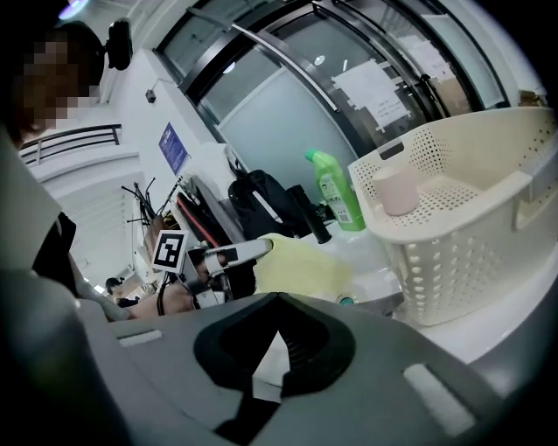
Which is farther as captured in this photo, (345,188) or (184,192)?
(184,192)

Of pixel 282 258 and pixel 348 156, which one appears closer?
pixel 282 258

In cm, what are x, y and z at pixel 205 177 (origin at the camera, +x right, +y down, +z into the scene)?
(-49.8, -31.2, 80.2)

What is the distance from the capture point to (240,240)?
74.4cm

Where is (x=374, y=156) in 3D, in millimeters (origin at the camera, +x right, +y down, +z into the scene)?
(251, -174, 283)

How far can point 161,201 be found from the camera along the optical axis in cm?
128.4

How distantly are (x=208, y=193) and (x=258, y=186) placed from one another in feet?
0.992

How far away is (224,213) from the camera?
2.378ft

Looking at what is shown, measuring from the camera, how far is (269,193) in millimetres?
662

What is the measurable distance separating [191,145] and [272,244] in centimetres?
122.2

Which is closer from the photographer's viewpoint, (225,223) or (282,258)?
(282,258)

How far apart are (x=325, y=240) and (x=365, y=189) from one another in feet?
0.592

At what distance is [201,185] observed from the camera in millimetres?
730

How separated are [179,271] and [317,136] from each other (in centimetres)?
122.6

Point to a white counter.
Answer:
(487, 330)

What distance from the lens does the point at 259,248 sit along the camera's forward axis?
196 millimetres

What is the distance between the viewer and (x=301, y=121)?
0.952 meters

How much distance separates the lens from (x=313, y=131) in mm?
963
